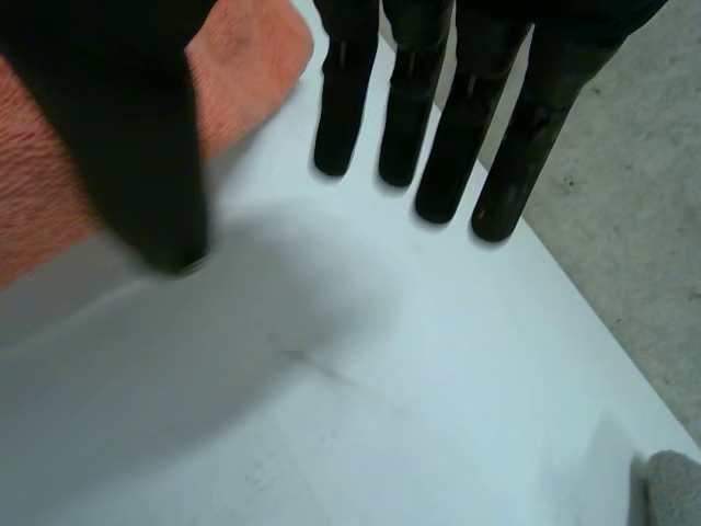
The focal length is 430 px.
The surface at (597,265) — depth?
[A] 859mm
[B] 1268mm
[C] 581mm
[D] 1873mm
C
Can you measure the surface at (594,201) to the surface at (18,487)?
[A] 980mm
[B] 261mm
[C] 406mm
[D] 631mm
D
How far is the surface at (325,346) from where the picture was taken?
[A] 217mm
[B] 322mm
A
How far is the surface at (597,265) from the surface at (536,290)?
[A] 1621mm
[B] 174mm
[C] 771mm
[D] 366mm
B
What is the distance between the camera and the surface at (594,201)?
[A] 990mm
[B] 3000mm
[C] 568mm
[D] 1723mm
C
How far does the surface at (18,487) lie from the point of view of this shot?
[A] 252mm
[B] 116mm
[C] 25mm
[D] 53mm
B
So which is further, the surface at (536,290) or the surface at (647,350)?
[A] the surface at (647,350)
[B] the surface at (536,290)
A
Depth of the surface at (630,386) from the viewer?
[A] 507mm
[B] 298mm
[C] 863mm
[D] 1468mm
A
